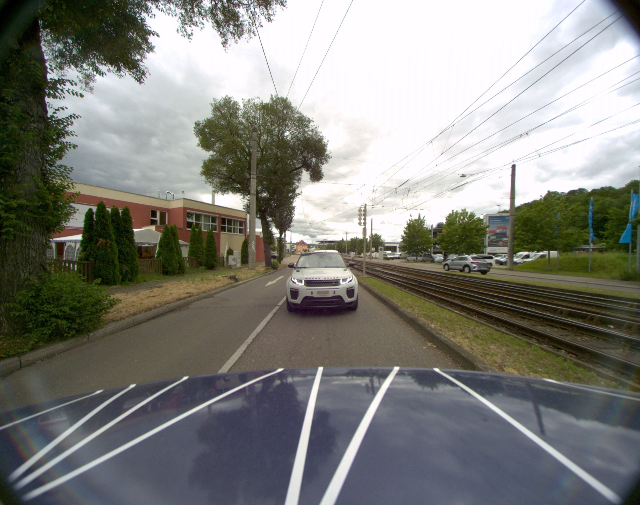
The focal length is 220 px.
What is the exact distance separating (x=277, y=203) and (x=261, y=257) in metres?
18.3

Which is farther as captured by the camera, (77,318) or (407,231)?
(407,231)

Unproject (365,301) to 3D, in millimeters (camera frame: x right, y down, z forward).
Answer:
(1521, 1602, 7724)

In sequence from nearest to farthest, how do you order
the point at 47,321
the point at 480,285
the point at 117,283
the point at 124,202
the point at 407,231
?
the point at 47,321 < the point at 117,283 < the point at 480,285 < the point at 124,202 < the point at 407,231

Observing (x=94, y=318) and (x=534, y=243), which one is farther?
(x=534, y=243)

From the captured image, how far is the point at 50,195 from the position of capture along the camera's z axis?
3953 millimetres

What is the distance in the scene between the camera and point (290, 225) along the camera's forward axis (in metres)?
27.5

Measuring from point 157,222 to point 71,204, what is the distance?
23.2m

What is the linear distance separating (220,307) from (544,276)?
2485 cm

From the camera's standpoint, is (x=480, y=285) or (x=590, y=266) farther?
(x=590, y=266)

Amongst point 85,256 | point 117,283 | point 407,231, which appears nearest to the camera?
point 85,256

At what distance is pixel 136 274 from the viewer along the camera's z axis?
10.6m

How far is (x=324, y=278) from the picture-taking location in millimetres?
5679

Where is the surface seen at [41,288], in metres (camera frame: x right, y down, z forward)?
(-4.77, 0.58, 3.83)

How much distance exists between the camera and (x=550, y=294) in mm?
9327

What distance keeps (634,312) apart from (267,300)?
1177 centimetres

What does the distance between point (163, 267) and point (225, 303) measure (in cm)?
769

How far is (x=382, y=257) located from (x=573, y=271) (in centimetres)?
4264

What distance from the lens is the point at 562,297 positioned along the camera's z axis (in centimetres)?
893

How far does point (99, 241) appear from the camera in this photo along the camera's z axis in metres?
9.26

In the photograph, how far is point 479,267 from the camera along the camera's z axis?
717 inches

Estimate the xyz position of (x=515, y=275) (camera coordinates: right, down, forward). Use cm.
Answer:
(1736, 182, 2007)

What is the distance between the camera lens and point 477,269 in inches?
713
